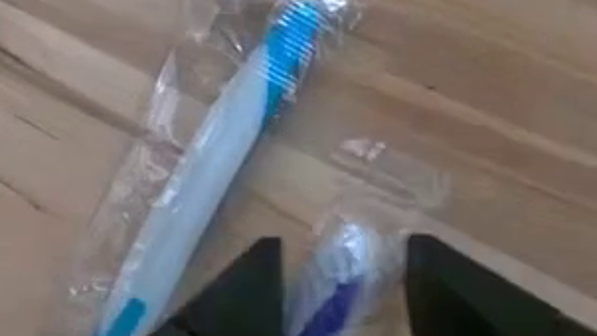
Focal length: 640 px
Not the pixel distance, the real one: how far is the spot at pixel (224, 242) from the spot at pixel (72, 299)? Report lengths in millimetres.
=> roughly 34 mm
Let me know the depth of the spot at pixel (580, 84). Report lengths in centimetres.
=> roughly 10.6 cm
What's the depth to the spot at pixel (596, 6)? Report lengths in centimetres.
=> roughly 10.4 cm
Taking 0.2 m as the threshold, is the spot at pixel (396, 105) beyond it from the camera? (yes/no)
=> no
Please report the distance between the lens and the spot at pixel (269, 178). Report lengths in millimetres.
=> roughly 117 mm
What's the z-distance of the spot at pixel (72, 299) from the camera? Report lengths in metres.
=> roughly 0.127 m
